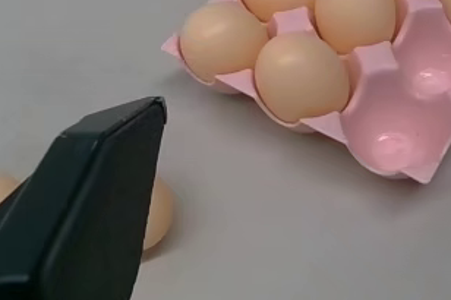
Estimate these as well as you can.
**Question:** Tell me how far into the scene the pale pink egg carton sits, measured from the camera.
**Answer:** From the look of it, the pale pink egg carton is 27.8 cm from the camera.

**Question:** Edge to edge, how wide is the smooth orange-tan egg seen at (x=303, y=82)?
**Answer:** Edge to edge, the smooth orange-tan egg seen at (x=303, y=82) spans 3.9 cm.

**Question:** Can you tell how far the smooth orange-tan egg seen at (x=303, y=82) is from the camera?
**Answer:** From the lens, the smooth orange-tan egg seen at (x=303, y=82) is about 23.5 cm away.

